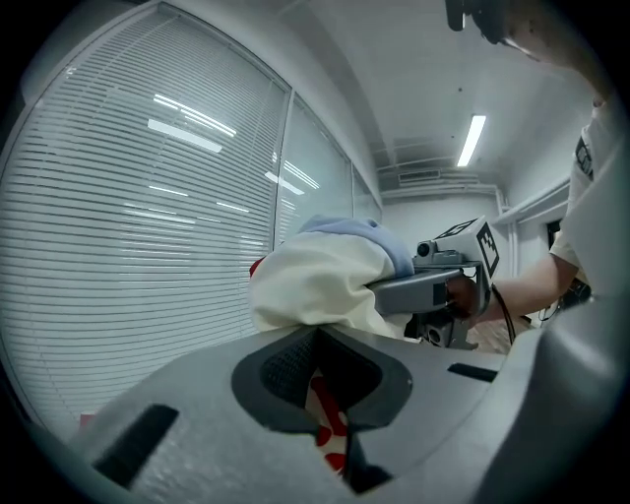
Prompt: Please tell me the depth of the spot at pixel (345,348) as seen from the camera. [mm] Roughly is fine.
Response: 71 mm

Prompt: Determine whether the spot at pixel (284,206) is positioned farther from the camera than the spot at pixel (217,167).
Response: yes

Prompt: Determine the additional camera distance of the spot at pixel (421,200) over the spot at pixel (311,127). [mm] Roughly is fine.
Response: 2139 mm

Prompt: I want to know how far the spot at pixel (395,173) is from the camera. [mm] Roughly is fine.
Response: 3057 mm

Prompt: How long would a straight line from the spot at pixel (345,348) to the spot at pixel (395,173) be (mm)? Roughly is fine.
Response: 4007 mm

